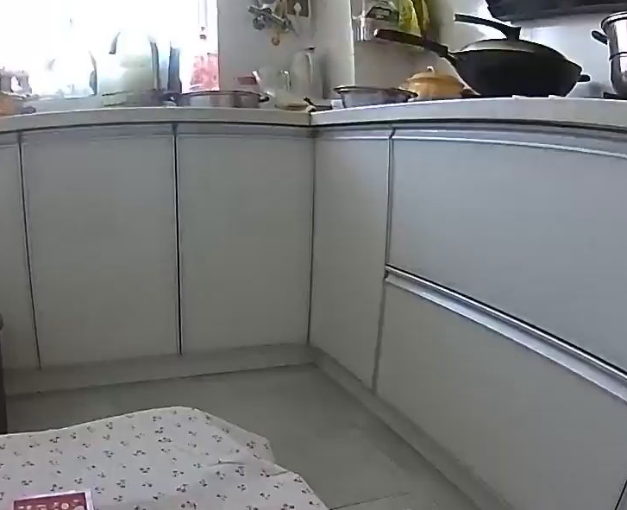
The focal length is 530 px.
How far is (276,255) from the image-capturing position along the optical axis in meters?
1.563

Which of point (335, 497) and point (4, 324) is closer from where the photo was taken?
point (335, 497)

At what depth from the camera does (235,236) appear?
58.98 inches

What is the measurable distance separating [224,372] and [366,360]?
46.5 centimetres

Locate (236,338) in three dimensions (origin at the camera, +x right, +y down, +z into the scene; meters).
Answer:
(-0.228, 0.249, 1.561)

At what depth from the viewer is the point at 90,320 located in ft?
4.431

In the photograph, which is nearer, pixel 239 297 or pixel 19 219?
pixel 19 219

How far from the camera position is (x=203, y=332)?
1511 mm

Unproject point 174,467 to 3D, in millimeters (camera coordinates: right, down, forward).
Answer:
(-170, 266, 616)

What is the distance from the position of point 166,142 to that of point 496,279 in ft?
2.942

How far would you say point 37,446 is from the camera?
623mm

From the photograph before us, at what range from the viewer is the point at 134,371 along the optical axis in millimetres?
1437

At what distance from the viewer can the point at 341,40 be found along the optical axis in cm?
188.9

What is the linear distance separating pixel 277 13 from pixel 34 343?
60.15 inches

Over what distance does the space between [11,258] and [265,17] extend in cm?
135.3

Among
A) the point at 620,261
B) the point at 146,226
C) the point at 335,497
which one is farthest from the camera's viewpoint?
the point at 146,226

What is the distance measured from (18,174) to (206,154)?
19.77 inches

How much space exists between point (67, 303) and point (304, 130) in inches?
32.75

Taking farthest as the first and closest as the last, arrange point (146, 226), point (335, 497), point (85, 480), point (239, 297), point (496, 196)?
point (239, 297), point (146, 226), point (335, 497), point (496, 196), point (85, 480)

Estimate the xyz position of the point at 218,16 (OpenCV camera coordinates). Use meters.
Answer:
(-0.306, -0.939, 1.915)

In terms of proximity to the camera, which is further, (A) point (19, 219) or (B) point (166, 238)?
(B) point (166, 238)

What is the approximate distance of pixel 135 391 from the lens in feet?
4.605

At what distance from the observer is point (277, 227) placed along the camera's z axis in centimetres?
154.9
